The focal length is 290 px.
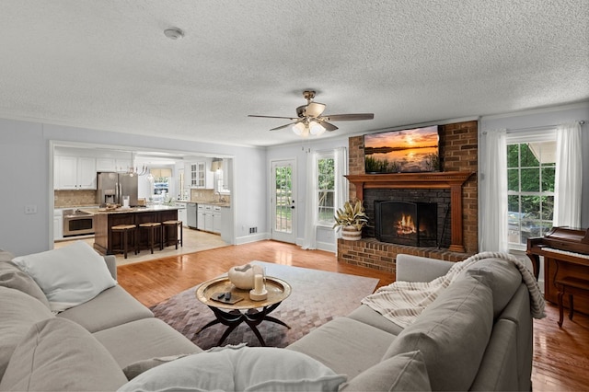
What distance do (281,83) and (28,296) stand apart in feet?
8.19

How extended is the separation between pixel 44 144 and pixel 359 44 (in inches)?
189

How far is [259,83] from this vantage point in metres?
2.87

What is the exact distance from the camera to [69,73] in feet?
8.61

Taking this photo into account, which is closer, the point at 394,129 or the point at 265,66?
the point at 265,66

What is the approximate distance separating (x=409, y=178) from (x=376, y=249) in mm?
1321

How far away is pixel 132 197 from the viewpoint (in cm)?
858

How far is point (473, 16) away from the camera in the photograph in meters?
1.78

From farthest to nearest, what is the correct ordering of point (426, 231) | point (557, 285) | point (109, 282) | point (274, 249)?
point (274, 249) → point (426, 231) → point (557, 285) → point (109, 282)

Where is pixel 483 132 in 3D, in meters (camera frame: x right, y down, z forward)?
(2.80, -0.95, 4.32)

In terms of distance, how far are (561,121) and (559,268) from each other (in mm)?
1930

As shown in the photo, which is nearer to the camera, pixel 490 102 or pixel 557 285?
pixel 557 285

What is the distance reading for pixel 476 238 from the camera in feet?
14.4

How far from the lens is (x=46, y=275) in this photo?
86.2 inches

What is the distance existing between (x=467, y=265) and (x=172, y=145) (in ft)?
17.7

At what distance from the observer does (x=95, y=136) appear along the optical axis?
484 cm

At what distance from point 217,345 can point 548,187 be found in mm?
4569

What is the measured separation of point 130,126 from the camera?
479cm

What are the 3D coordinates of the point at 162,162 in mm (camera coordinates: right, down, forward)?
(-4837, -1230, 10680)

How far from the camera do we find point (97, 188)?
8.08 metres

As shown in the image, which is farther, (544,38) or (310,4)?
(544,38)

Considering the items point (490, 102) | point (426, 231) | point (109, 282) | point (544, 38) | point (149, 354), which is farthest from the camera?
point (426, 231)

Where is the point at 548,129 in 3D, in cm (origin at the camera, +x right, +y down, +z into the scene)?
(336, -88, 386)
